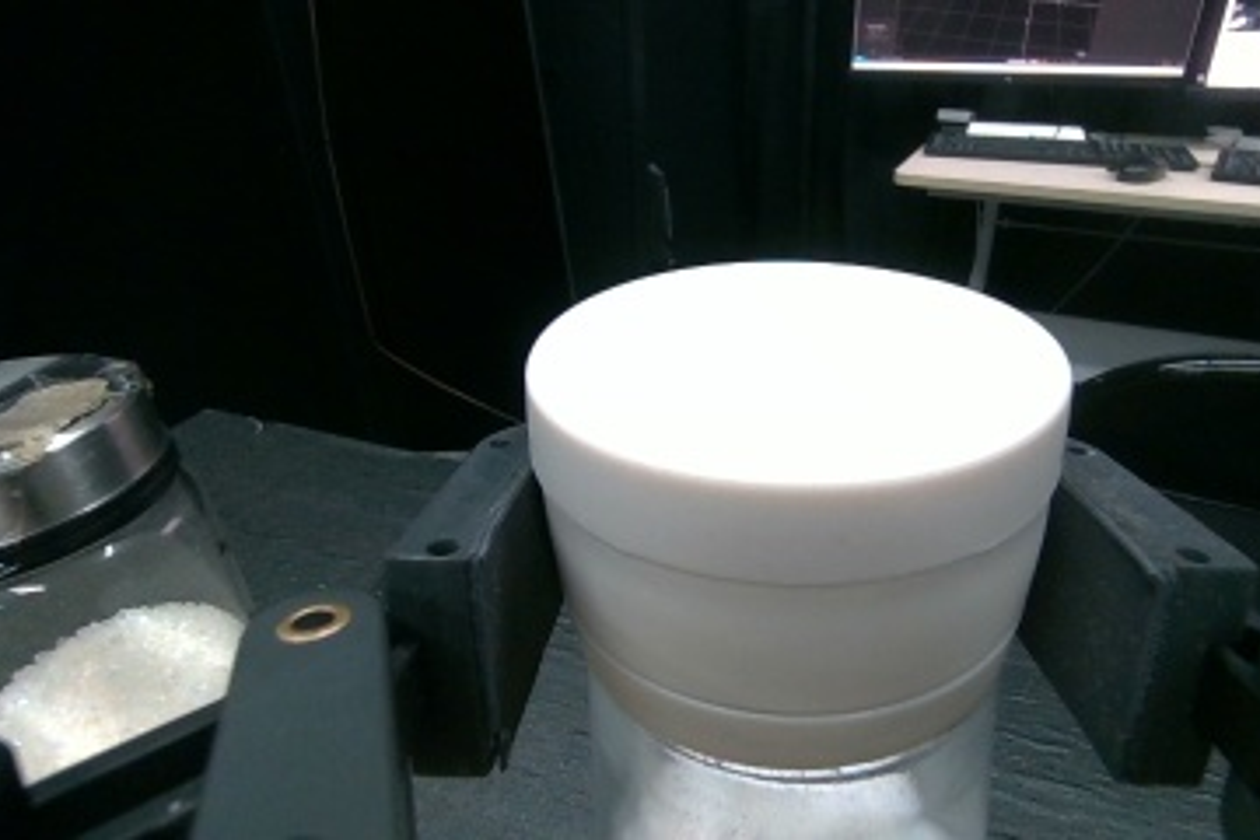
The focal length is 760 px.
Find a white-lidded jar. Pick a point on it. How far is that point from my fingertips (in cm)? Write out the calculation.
Where the fingertips would meet: pixel (773, 464), depth ≈ 11.2 cm
White-lidded jar: pixel (796, 526), depth ≈ 6.3 cm
Forward = object depth − fingertip depth = 6.3 − 11.2 = -4.9 cm
Right of the fingertips ≈ -0.2 cm
Down from the fingertips ≈ 0.2 cm
Straight-line distance = √(forward² + right² + down²) = √((-4.9)² + (-0.2)² + 0.2²) = 4.9 cm
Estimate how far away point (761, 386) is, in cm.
7.4
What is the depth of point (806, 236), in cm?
219.1
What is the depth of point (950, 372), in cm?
7.6
